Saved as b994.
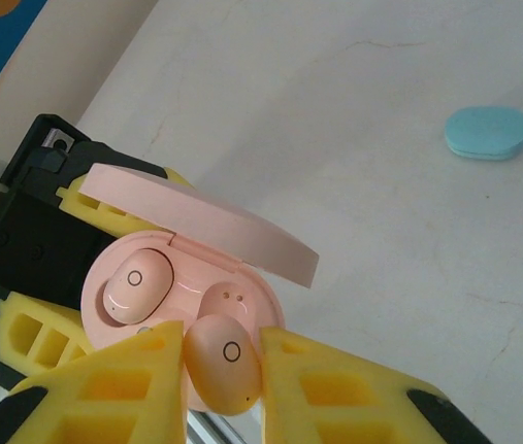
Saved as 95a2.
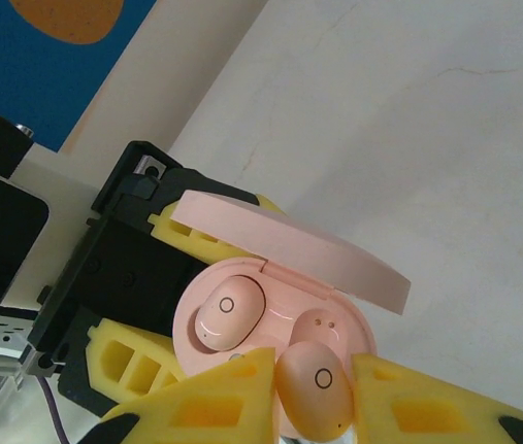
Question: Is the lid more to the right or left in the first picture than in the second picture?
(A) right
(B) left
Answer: (B)

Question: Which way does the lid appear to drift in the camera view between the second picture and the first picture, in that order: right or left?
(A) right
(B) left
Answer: (B)

